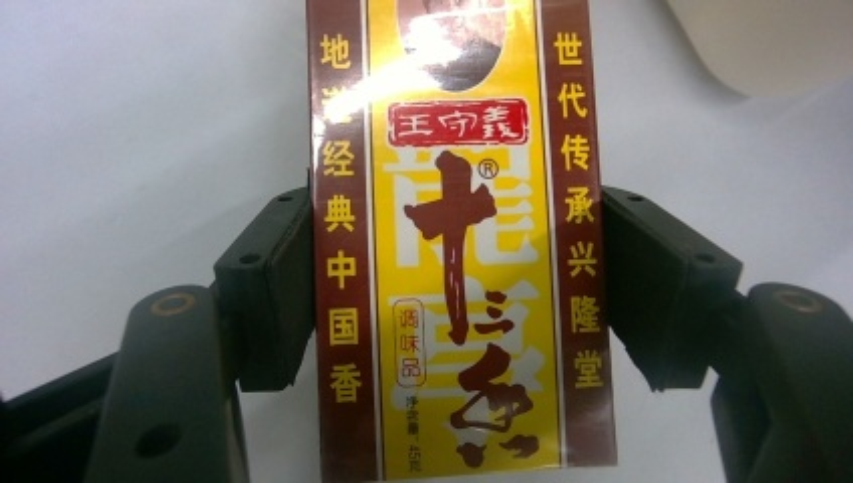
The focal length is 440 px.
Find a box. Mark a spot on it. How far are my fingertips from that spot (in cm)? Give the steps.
Where the fingertips would meet: at (445, 222), depth ≈ 10.8 cm
Box: at (463, 351), depth ≈ 7.9 cm
Forward = object depth - fingertip depth = 7.9 - 10.8 = -2.9 cm
Right of the fingertips ≈ 0.2 cm
Down from the fingertips ≈ 2.5 cm
Total distance = √(forward² + right² + down²) = √((-2.9)² + 0.2² + 2.5²) = 3.8 cm
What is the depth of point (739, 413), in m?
0.059
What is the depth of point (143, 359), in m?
0.054
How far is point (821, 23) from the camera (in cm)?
9.3
